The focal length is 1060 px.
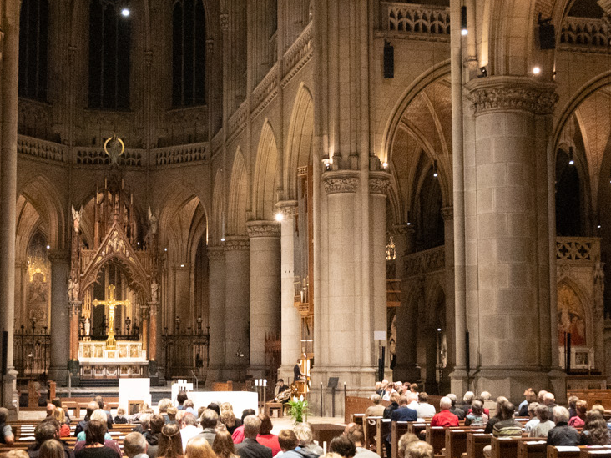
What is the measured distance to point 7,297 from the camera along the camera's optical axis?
1944 cm

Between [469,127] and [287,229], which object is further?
[287,229]

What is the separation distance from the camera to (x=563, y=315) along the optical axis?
31.2 m

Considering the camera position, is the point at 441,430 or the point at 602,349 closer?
the point at 441,430

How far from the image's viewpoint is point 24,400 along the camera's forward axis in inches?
1266

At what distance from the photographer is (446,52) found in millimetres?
26856

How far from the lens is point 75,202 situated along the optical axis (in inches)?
1737

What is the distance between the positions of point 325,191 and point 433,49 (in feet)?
15.2

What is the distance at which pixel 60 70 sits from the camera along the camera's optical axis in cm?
4471

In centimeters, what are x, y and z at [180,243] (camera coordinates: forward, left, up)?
(4763, 563, -65)

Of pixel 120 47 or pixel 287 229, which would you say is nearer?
pixel 287 229

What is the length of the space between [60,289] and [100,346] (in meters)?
5.90

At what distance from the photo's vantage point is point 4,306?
19.5 metres

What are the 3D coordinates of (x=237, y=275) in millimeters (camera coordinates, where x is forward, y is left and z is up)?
(40457, 2607, -1800)

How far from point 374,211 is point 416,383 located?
12011 mm

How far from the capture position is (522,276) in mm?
19625

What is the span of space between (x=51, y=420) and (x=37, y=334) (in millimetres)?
30132

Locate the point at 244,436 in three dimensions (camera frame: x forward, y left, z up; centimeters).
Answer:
(1118, 64, -221)

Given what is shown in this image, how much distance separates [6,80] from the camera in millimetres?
18630

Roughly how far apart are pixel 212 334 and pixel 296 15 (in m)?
14.7

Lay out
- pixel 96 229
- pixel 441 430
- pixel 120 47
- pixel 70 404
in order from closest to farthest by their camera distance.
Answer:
pixel 441 430, pixel 70 404, pixel 96 229, pixel 120 47

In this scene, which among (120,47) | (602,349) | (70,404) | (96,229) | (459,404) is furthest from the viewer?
(120,47)

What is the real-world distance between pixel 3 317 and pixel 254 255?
18566 millimetres
